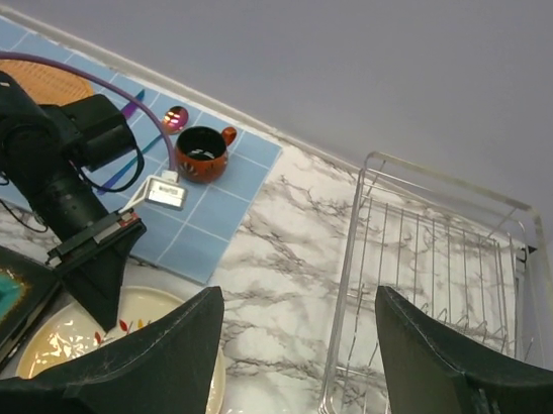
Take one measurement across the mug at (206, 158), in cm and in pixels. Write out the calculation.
Real span ≈ 8.6 cm
Endpoints: (206, 127), (206, 182)
Span in the image = 182 - 127 = 55 px
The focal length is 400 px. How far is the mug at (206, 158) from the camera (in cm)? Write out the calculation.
Distance = focal length × real span / span in the image = 400 × 8.6 / 55 = 62.5 cm
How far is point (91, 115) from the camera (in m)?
0.40
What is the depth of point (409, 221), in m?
0.71
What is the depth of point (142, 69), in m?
0.72
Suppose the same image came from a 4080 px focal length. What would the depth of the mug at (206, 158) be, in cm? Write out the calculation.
Distance = focal length × real span / span in the image = 4080 × 8.6 / 55 = 638.0 cm
